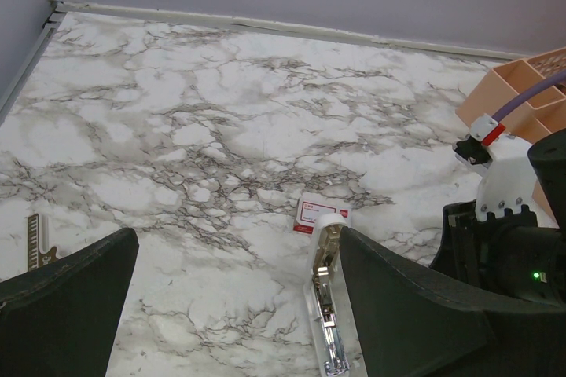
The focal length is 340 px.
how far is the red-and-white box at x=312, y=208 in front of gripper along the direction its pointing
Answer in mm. roughly 177 millimeters
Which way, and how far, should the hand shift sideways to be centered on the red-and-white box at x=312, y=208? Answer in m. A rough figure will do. right 0.08 meters
